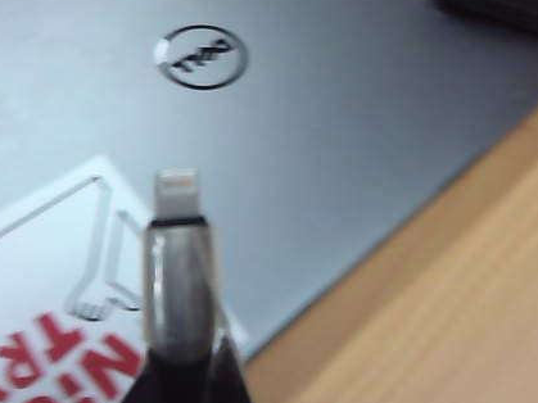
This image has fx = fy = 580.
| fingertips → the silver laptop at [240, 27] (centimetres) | 20.1 |
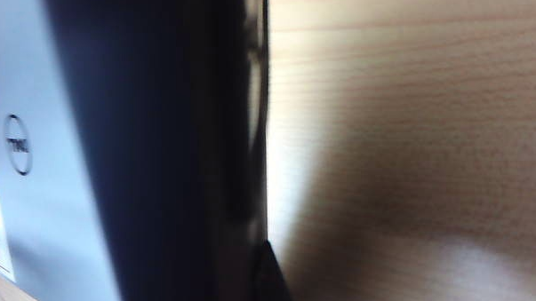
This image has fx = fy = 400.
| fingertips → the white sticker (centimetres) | 34.2 |
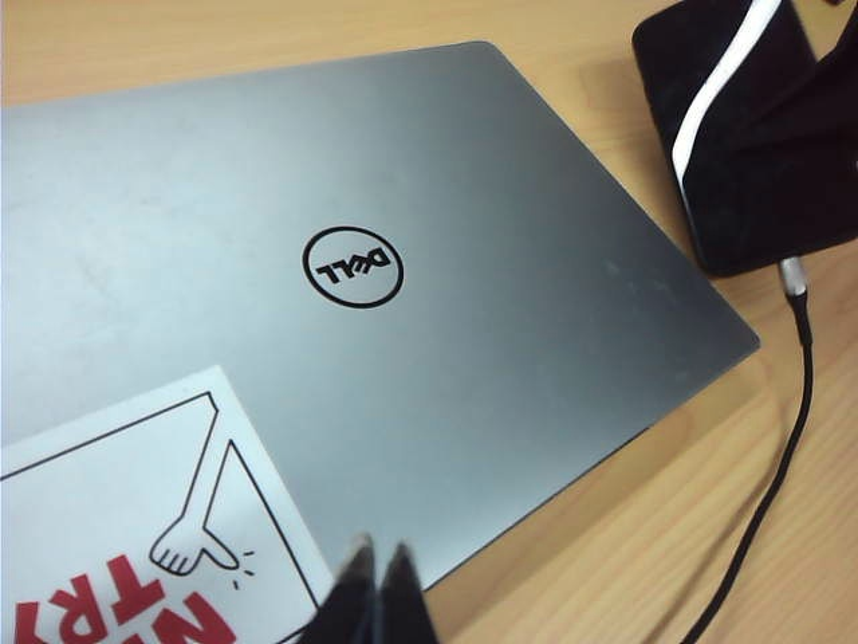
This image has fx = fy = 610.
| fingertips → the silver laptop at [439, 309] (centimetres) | 15.4 |
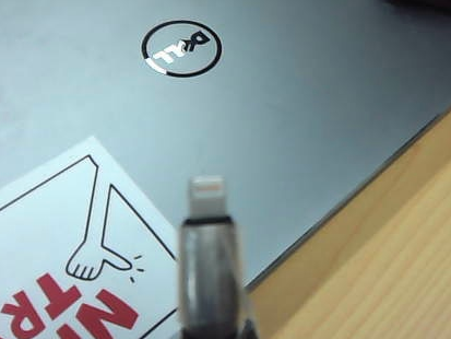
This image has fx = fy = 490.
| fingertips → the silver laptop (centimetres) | 19.5 |
